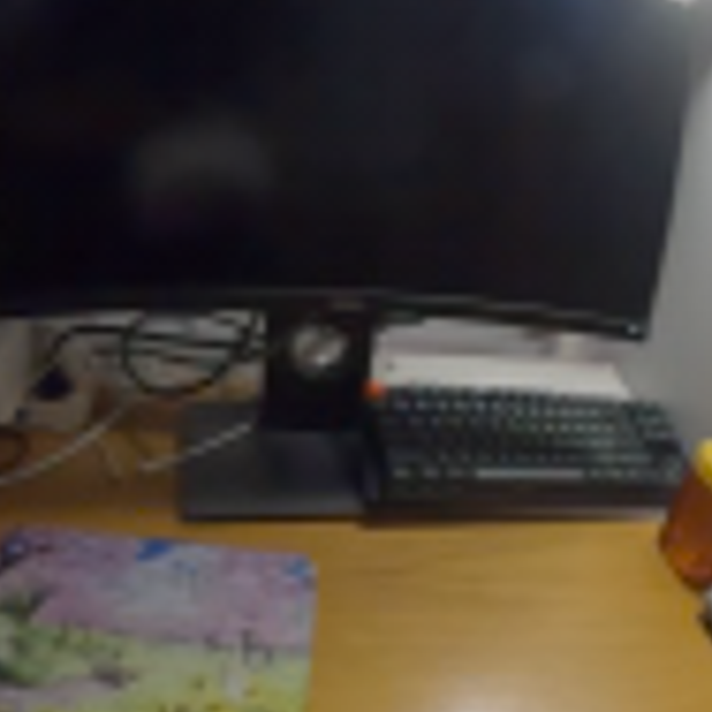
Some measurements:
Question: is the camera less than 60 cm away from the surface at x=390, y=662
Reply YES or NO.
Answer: YES

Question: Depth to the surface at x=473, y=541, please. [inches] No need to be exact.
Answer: 22 in

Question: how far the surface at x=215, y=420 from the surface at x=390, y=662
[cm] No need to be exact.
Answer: 32 cm

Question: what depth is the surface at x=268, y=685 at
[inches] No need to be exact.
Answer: 15 in

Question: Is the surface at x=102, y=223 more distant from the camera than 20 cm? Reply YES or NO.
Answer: YES

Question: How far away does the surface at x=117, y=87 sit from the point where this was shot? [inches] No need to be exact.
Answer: 16 in

